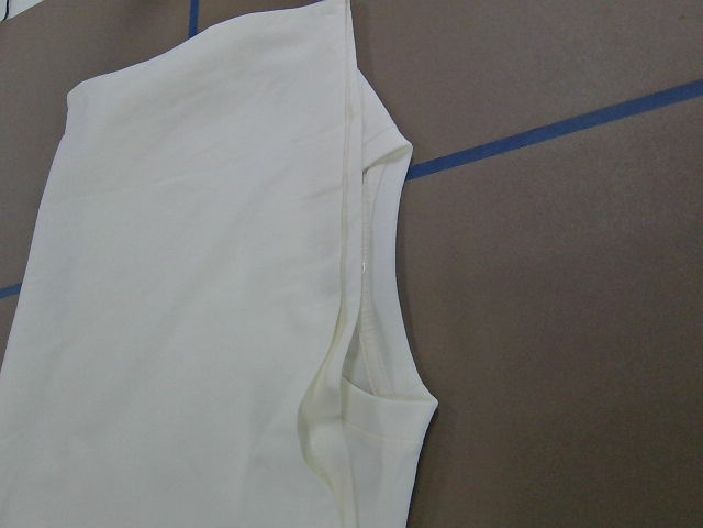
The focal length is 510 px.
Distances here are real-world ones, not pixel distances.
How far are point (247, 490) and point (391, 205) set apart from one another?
0.194 meters

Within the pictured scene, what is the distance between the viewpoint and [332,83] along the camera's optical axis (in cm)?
39.1

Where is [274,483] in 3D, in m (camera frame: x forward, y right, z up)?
(0.291, -0.045, -0.127)

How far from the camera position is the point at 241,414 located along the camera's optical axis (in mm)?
318

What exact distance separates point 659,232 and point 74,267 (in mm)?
421

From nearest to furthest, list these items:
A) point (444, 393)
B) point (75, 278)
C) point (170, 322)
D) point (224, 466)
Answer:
point (444, 393) < point (224, 466) < point (170, 322) < point (75, 278)

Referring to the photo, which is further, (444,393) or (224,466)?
(224,466)

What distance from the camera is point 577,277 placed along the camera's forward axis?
0.893 feet

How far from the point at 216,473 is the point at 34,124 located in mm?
436

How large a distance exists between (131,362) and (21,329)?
124 millimetres

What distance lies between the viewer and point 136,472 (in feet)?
1.086

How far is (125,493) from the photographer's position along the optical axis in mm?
328

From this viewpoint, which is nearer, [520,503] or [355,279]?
[520,503]

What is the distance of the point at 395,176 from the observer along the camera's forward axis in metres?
0.338

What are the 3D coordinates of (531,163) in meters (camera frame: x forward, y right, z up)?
(0.305, 0.107, 0.059)

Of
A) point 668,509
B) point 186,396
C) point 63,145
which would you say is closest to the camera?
point 668,509

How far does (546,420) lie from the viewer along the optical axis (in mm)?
253

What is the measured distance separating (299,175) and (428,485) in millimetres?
221

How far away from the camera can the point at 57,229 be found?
448 mm

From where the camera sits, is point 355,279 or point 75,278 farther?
point 75,278

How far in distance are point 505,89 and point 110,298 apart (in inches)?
12.83

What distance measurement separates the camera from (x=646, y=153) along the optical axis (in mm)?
282

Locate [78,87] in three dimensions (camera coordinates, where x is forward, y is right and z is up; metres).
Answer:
(0.522, -0.282, 0.180)
